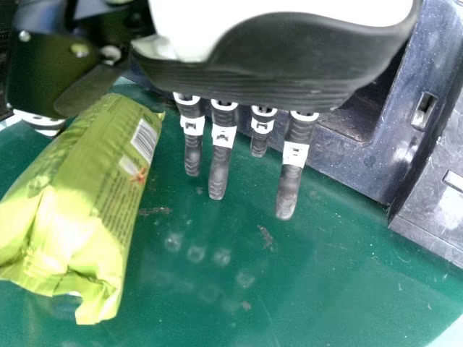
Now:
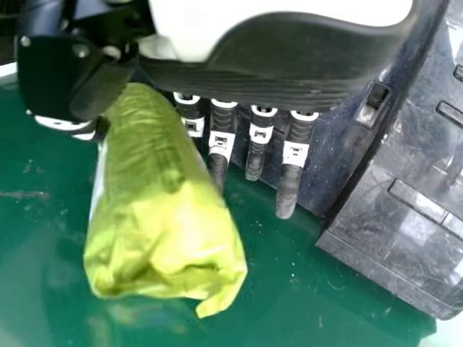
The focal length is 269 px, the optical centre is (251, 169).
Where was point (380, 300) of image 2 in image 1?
[439, 268]
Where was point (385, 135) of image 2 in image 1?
[439, 137]
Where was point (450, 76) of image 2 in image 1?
out of view
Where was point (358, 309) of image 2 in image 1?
[424, 276]
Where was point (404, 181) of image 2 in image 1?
[454, 171]
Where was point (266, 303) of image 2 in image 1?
[359, 276]
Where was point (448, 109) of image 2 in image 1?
out of view
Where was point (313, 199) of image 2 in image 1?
[379, 190]
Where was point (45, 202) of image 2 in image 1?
[170, 215]
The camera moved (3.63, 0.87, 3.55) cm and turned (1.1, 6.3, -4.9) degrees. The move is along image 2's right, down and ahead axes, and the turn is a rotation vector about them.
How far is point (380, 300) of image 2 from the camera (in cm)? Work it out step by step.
Same point in image 1: (439, 268)
Lens distortion: too large to triangulate
Depth ~ 14.6 cm
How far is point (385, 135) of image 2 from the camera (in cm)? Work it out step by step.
Same point in image 1: (439, 137)
Lens distortion: too large to triangulate
Depth ~ 11.9 cm
